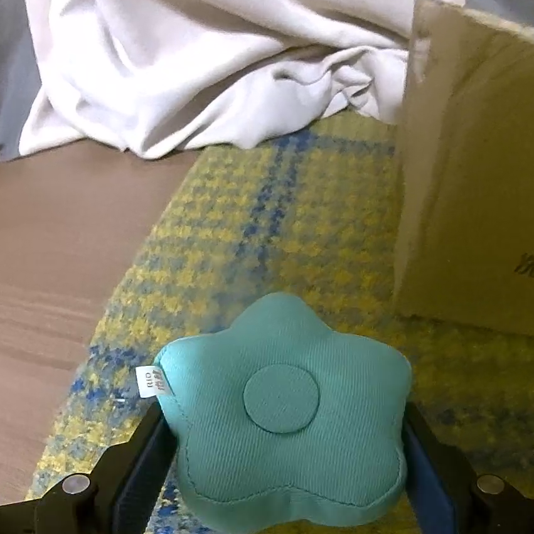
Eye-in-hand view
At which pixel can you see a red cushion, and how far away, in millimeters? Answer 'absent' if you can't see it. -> absent
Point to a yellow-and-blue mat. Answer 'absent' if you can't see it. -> column 287, row 216
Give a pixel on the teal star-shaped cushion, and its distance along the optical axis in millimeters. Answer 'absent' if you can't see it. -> column 287, row 417, 99 millimeters
